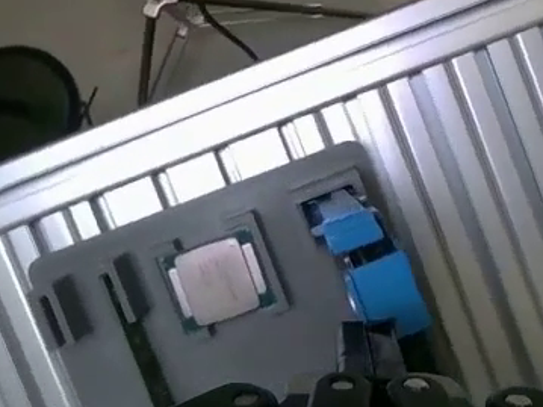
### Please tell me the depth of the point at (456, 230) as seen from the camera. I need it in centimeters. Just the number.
34

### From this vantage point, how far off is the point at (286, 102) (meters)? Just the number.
0.34

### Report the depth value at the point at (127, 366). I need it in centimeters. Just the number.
35

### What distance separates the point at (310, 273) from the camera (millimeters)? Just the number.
337

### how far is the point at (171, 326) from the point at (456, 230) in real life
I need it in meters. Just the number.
0.17

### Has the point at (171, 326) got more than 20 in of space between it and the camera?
Nope

